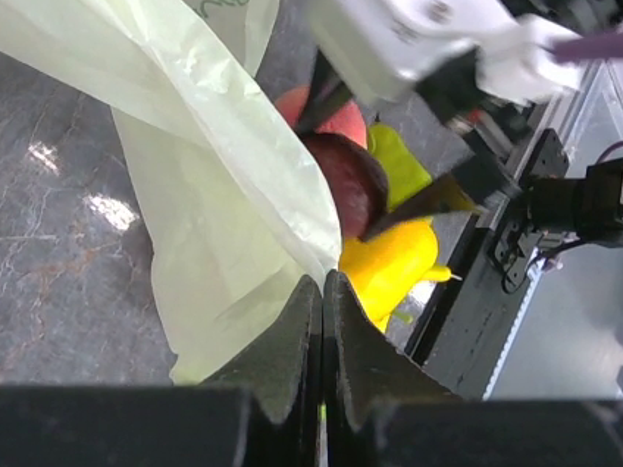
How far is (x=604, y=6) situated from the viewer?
8.36 inches

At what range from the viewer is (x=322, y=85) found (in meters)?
0.279

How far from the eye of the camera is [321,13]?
0.168 meters

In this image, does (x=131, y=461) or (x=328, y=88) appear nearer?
(x=131, y=461)

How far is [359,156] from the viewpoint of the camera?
1.007 feet

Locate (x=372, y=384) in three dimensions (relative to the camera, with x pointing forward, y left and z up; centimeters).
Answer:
(8.1, -0.9, -2.1)

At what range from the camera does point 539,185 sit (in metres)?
0.664

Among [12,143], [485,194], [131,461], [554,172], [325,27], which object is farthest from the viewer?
[554,172]

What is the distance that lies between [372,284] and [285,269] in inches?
8.60

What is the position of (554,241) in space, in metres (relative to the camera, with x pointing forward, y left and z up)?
(0.710, -0.304, -0.010)

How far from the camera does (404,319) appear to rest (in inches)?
21.45

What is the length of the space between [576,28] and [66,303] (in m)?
0.302

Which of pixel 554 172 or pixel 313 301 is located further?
pixel 554 172

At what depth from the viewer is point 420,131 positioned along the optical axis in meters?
0.548

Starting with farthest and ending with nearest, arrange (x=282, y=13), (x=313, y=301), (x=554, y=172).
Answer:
(x=554, y=172) > (x=282, y=13) > (x=313, y=301)

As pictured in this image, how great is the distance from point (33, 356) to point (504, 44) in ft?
0.994

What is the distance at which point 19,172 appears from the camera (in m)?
0.321

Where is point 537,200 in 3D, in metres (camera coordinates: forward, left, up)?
(0.659, -0.262, 0.039)

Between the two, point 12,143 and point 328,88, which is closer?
point 328,88

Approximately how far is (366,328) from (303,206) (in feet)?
0.152

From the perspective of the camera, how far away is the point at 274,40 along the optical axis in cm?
42.8

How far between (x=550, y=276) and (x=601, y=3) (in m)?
0.574

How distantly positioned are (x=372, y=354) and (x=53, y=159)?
29.2 centimetres
